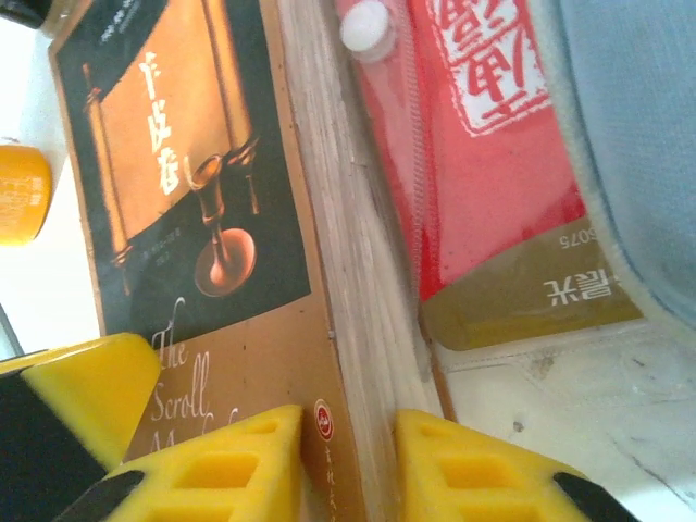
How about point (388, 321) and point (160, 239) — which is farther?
point (160, 239)

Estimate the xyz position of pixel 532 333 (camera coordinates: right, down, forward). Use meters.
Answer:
(0.038, 0.014, 0.087)

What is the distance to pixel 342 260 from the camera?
3.57 inches

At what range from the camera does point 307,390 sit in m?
0.092

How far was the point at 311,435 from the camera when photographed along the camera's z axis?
0.090 m

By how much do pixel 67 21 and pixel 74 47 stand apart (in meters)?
0.015

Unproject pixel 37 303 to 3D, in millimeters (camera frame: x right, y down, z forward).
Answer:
(-186, 24, 253)

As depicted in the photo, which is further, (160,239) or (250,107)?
(160,239)

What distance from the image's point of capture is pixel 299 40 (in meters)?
0.096

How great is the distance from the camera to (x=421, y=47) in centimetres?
9.3

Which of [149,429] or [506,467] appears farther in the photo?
[149,429]

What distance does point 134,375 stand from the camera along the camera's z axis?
129 millimetres

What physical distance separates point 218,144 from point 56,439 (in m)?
0.085

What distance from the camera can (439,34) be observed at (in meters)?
0.092

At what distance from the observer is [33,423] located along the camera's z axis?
0.103 m

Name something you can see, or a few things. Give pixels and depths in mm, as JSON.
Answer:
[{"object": "flat red box", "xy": [479, 185], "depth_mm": 86}]

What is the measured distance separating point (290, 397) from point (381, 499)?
0.028 meters

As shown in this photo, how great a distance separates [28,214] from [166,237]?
15.0cm
